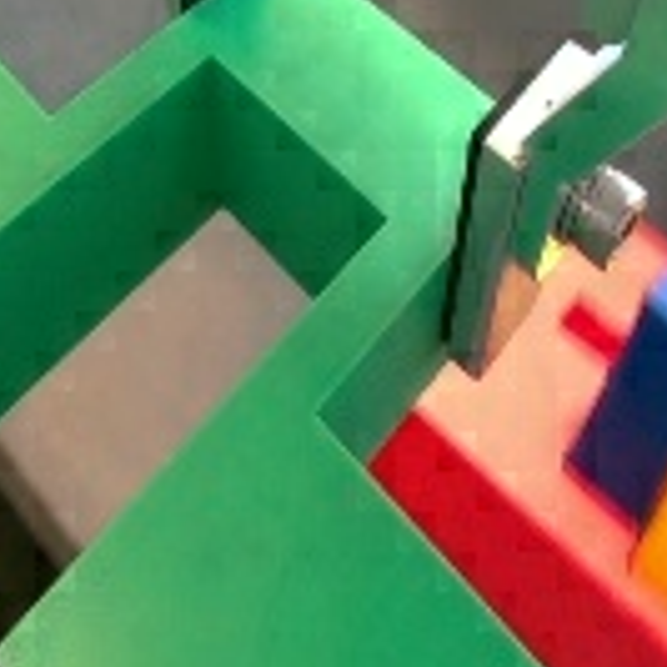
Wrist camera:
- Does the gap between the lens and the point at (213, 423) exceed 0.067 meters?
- yes
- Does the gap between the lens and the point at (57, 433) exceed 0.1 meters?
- yes
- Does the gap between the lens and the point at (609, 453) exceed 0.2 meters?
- yes
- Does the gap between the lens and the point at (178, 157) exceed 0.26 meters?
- no
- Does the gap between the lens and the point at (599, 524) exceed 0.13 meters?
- yes
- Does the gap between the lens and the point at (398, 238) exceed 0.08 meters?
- yes
